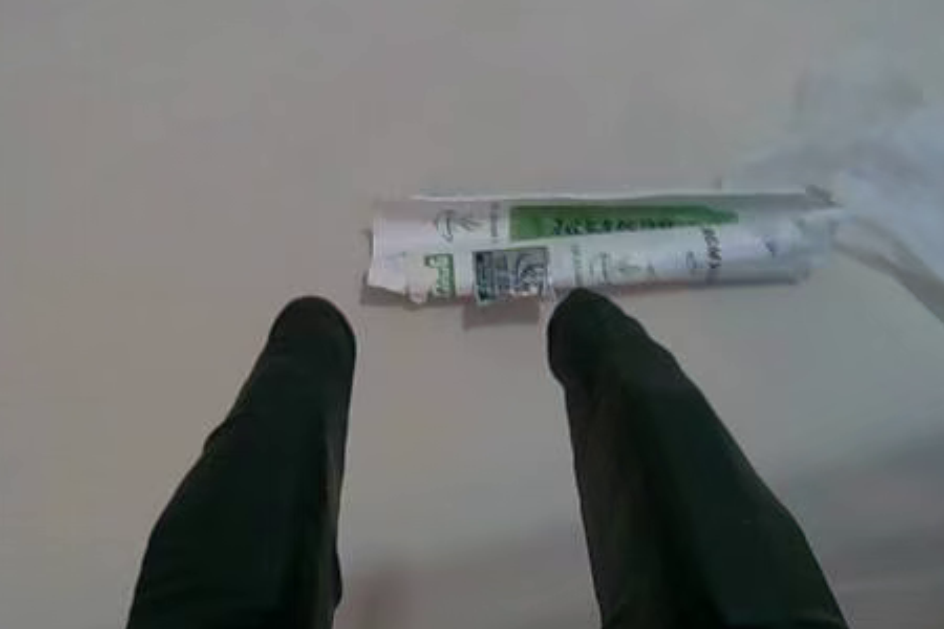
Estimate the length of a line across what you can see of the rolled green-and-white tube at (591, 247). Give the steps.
Physical size ≈ 14.5 cm
Opposite edges: (369, 252), (828, 243)
Size in pixels = √((828 − 369)² + (252 − 243)²) = 459 px
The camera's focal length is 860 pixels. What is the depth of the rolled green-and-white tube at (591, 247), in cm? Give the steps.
Depth = focal length × physical size / size in pixels = 860 × 14.5 / 459 = 27.2 cm
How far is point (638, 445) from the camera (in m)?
0.075
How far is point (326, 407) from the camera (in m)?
0.081
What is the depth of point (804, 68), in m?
0.326
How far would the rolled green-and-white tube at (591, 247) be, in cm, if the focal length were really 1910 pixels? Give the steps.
Depth = focal length × physical size / size in pixels = 1910 × 14.5 / 459 = 60.3 cm
